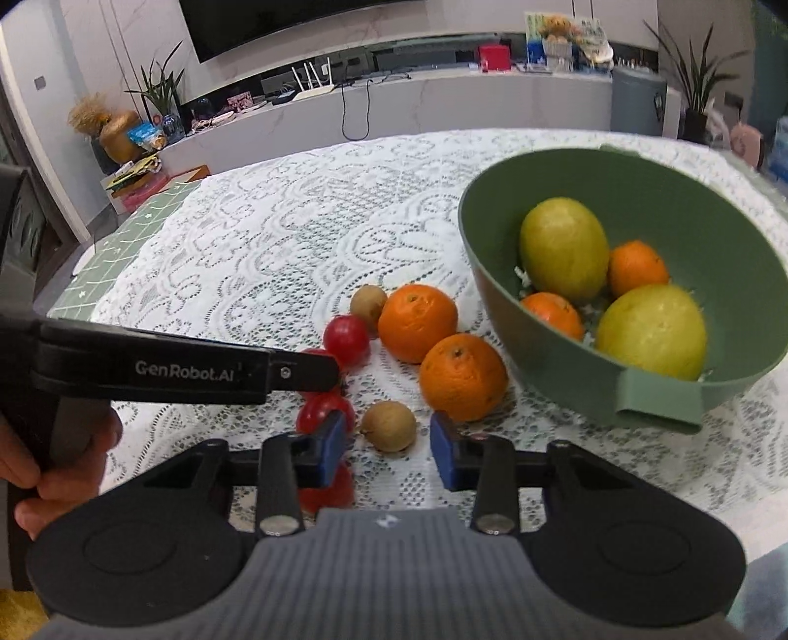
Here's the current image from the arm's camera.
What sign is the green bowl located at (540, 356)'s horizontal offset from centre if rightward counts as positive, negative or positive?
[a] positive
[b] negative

a

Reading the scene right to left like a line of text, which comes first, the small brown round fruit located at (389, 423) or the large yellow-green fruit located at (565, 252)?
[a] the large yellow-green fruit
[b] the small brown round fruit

a

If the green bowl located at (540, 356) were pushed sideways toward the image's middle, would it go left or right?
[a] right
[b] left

b

